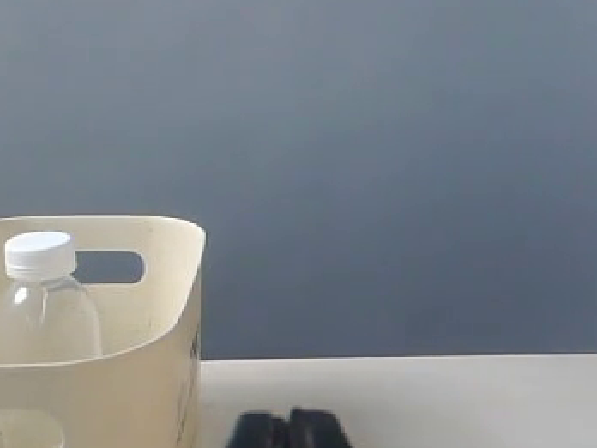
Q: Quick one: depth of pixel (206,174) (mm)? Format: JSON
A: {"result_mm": 964}
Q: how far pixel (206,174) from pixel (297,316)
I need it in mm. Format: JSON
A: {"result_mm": 206}
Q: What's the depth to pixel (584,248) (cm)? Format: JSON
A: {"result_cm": 102.2}
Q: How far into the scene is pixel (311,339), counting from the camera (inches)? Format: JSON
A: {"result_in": 40.5}
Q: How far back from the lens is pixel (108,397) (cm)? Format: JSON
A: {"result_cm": 38.7}
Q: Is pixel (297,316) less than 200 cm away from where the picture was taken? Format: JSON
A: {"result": true}
